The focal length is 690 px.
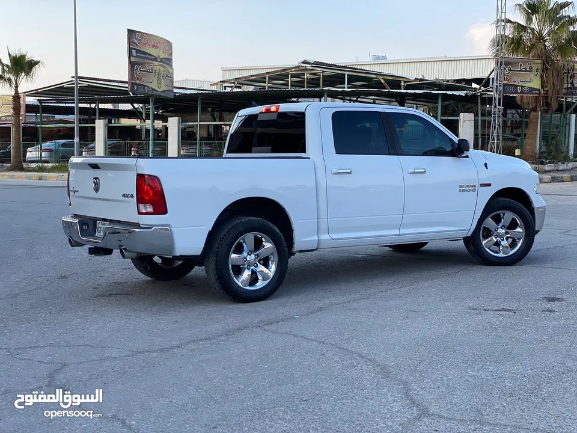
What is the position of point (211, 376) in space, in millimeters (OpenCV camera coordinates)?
(-499, 1043, 4465)

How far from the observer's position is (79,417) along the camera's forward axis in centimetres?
385

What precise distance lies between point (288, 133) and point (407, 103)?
2943cm

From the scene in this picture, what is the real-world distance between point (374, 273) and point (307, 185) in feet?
5.87

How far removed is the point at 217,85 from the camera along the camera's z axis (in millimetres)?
35938

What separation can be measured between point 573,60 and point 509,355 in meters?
26.4

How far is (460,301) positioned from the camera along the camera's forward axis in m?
6.57

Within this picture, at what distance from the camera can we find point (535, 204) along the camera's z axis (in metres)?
8.59

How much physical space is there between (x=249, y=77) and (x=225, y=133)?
578 cm

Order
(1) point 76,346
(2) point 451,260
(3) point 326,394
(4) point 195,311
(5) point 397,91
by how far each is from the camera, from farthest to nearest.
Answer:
(5) point 397,91, (2) point 451,260, (4) point 195,311, (1) point 76,346, (3) point 326,394

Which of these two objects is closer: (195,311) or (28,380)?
(28,380)

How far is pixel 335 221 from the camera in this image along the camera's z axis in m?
7.07

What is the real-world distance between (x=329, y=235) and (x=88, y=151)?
30.4 metres

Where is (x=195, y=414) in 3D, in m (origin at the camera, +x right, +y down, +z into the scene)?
(-0.53, 1.11, 3.87)

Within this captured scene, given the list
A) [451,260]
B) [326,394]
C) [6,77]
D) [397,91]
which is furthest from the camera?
[6,77]

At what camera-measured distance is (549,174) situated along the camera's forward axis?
28.1m

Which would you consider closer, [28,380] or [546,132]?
[28,380]

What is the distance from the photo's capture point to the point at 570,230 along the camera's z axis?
1184 cm

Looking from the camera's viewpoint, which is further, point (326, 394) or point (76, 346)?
point (76, 346)

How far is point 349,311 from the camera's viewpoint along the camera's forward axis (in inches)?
244

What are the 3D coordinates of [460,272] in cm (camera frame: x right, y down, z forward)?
(202, 66, 805)

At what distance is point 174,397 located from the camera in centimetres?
412

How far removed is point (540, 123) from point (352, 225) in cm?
2849
